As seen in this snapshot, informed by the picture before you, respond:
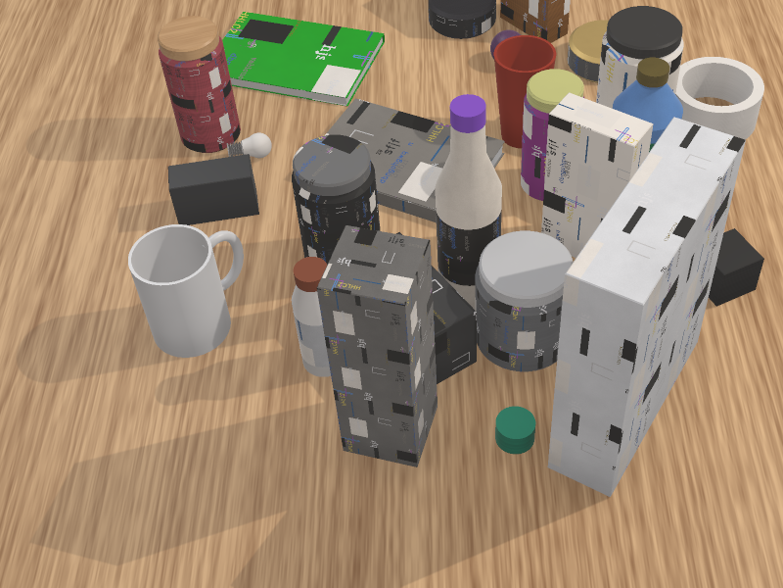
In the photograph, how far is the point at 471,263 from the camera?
3.323 feet

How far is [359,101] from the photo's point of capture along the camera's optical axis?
49.76 inches

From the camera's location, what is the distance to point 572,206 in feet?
3.475

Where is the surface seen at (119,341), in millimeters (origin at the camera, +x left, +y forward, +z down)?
(265, 1068, 46)

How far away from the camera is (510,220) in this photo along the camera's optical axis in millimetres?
1148

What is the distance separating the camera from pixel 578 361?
81.9 centimetres

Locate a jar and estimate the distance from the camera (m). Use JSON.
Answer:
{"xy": [521, 300], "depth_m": 0.940}

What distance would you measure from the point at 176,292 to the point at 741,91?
0.674m

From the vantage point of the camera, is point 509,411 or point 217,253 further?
point 217,253

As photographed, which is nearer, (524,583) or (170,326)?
(524,583)

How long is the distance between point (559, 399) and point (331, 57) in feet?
2.064

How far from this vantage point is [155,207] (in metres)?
1.193

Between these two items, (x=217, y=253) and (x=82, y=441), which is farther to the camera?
(x=217, y=253)

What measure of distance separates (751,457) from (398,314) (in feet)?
1.168

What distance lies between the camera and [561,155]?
1023 millimetres

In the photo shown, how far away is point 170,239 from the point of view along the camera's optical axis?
103.3cm

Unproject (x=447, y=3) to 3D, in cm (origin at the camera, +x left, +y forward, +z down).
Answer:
(-7.0, 135.5, -35.8)

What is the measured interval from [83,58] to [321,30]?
0.303 meters
